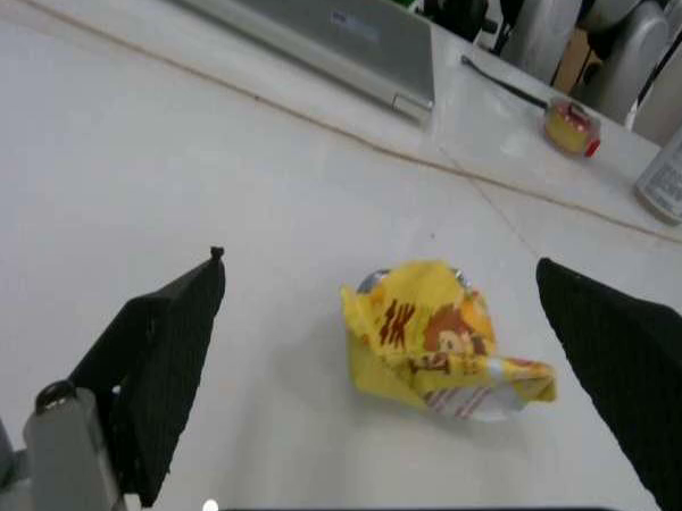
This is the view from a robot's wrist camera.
Measured from the camera, the point at (x=190, y=81) is 0.27 m away.
The range from the camera to the point at (x=464, y=24) is 0.63 m.
The point at (x=472, y=449) appears at a camera distance of 0.18 m.
The range from the camera to the point at (x=475, y=390) is 0.16 m.
